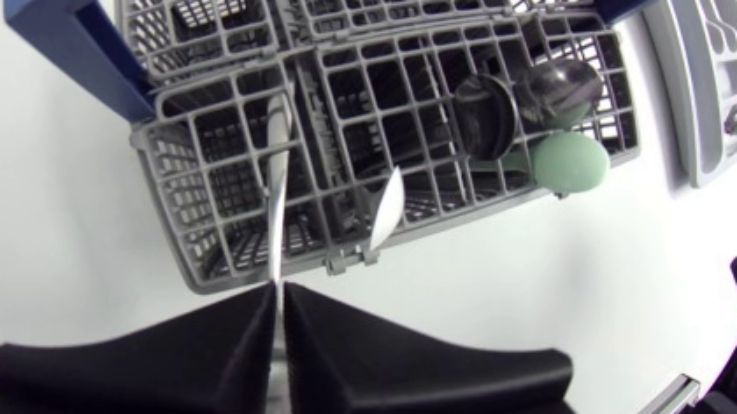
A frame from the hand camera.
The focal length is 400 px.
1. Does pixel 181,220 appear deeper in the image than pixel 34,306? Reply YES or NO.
NO
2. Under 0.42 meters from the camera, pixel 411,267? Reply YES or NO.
YES
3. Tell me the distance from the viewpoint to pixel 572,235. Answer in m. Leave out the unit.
0.301
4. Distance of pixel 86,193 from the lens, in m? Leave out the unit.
0.219
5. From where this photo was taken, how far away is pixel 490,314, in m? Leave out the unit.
0.288
